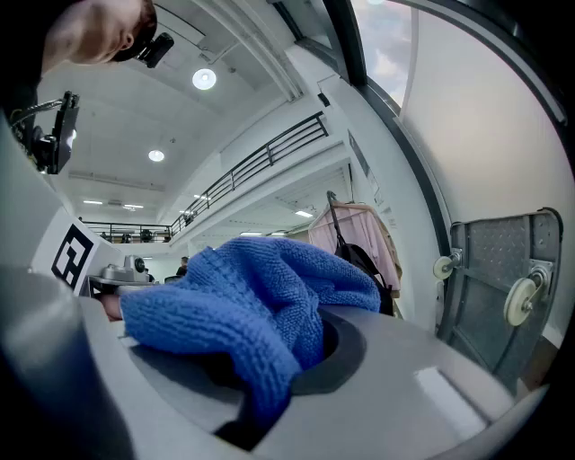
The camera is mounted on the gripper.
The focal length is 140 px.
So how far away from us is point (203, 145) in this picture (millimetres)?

3596 millimetres.

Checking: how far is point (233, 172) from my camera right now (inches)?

135.8 inches.

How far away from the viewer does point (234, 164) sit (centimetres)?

345.7 centimetres.

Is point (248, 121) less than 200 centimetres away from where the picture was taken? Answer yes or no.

No.

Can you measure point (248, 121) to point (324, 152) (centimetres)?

269.8 centimetres.

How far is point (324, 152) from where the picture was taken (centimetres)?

206.4 centimetres.

